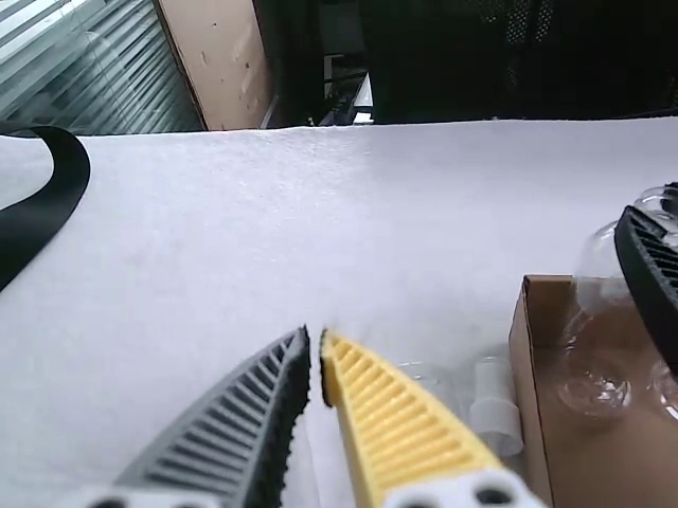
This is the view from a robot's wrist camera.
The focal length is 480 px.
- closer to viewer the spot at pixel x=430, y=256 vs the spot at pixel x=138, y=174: The spot at pixel x=430, y=256
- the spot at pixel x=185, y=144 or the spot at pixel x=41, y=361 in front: The spot at pixel x=41, y=361
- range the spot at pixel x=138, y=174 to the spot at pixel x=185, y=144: 2.0 in
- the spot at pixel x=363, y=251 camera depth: 13.5 in
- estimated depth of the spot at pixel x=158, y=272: 13.4 in
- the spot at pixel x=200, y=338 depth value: 11.6 in
